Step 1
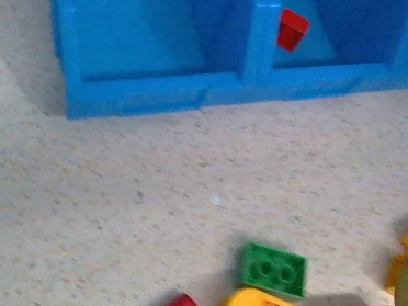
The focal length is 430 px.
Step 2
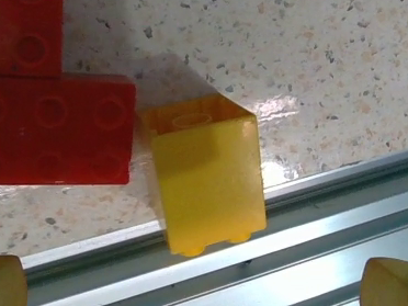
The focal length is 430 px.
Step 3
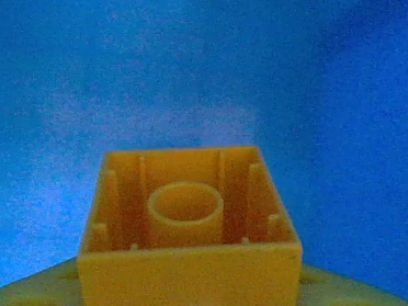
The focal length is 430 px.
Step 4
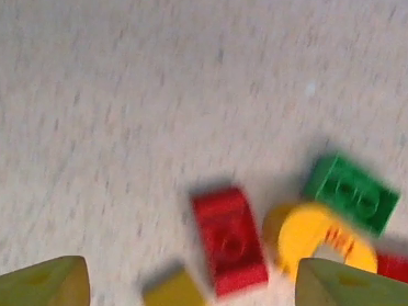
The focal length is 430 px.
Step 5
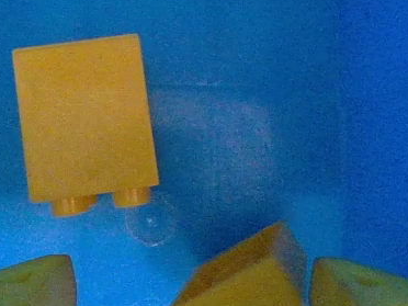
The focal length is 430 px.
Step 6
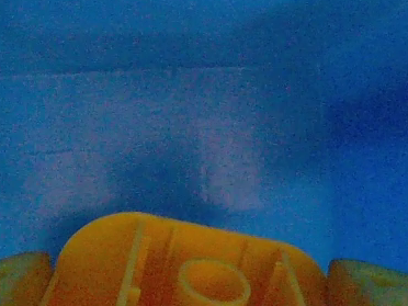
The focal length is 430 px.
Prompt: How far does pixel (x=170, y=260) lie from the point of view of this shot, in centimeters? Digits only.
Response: 9

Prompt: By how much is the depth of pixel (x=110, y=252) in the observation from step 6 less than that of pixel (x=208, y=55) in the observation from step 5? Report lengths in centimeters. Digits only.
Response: 5

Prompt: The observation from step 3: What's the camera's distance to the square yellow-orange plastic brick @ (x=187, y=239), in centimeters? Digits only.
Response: 8

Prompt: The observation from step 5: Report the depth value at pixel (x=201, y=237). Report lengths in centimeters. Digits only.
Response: 14

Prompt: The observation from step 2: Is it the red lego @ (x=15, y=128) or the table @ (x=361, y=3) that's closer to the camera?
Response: red lego

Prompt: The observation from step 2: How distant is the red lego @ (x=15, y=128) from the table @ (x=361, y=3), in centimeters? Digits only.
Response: 13

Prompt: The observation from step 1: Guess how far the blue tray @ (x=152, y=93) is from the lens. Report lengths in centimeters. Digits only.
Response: 33

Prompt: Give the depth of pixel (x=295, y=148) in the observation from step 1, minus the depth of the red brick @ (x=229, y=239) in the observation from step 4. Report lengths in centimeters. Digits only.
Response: 16

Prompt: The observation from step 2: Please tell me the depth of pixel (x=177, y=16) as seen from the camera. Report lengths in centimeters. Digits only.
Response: 14

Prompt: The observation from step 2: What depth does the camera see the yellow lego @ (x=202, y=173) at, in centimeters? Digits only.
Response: 12

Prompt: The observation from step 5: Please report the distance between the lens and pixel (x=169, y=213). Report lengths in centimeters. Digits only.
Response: 14

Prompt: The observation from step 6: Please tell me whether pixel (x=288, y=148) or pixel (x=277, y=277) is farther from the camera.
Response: pixel (x=288, y=148)

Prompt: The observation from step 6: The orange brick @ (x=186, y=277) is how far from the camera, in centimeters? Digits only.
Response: 8

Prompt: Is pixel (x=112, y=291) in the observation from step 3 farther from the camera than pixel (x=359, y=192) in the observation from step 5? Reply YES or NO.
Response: NO

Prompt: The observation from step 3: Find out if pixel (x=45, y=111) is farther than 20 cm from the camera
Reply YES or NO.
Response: NO

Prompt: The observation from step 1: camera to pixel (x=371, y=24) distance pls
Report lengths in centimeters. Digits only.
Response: 41

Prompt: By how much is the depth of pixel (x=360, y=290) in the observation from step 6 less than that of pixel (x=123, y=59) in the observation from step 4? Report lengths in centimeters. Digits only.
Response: 18

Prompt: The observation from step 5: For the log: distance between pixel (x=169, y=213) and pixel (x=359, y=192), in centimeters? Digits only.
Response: 6

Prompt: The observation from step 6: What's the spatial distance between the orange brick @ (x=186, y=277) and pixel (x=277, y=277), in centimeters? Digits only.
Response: 2

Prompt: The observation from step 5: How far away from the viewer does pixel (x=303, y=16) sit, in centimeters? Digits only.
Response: 14

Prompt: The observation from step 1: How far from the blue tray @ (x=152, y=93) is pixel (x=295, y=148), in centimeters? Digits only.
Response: 15

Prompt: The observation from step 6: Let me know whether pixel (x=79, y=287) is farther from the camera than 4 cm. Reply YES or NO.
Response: YES

